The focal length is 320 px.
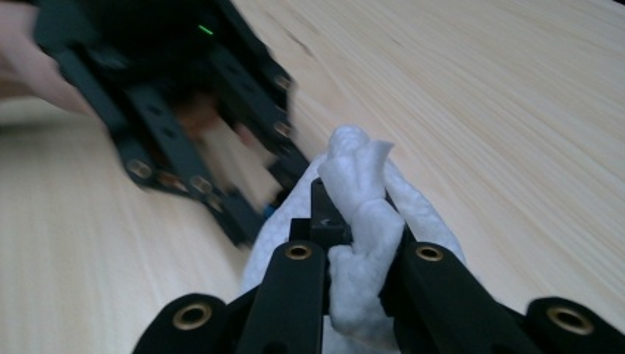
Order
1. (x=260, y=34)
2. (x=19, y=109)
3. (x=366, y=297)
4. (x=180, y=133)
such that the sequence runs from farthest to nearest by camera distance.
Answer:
1. (x=260, y=34)
2. (x=19, y=109)
3. (x=180, y=133)
4. (x=366, y=297)

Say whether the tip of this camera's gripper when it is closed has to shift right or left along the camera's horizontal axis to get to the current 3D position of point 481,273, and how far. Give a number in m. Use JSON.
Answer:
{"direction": "right", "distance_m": 0.084}

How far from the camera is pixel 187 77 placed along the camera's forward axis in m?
0.14

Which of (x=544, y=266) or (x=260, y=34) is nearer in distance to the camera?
(x=544, y=266)

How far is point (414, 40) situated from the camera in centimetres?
30.8

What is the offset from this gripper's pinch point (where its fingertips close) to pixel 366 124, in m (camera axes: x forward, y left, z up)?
(0.129, -0.032, 0.046)

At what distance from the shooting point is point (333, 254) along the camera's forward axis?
0.250 ft

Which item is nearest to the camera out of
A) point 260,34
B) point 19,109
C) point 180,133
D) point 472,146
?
point 180,133

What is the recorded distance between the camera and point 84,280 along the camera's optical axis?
6.80 inches

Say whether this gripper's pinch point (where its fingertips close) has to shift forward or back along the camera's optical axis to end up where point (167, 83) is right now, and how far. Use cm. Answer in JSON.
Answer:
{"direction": "forward", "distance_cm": 2.4}

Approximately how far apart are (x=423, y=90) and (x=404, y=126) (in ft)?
0.15

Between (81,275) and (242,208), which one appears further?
(81,275)

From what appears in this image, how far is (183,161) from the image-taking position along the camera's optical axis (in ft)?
0.40

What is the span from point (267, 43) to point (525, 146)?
236 millimetres

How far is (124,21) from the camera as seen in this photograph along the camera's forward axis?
119 mm

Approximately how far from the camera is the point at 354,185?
0.270ft

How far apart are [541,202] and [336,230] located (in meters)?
0.18

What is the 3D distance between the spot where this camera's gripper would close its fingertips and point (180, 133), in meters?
0.07

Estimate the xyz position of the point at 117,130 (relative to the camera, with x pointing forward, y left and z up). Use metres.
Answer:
(0.118, 0.072, 0.017)

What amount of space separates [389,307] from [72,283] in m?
0.18

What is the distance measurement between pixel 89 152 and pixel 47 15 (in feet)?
0.43

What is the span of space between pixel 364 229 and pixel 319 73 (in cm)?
22.8

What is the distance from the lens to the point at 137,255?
0.594ft

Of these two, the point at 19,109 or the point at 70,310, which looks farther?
the point at 19,109

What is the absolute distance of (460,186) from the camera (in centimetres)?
20.8

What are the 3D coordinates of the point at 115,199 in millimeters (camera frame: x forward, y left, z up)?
(203, 125, -15)

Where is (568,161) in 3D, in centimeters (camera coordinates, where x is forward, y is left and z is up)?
(22.0, -17.7, 1.1)
